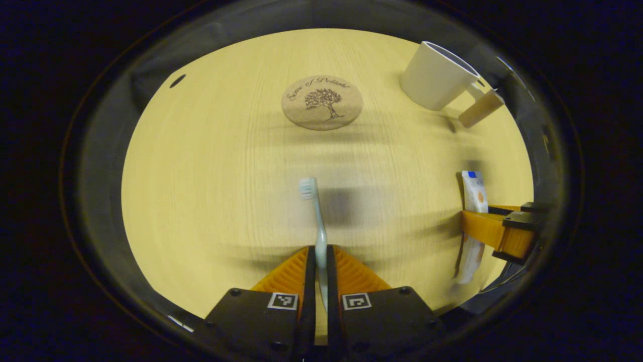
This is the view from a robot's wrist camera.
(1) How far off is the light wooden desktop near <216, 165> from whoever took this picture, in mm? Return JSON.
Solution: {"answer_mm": 165}
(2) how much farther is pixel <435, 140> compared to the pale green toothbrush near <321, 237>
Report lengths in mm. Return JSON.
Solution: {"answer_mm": 29}
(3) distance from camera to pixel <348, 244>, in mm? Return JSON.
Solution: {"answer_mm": 152}
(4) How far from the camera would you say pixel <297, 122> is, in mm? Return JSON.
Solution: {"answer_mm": 170}
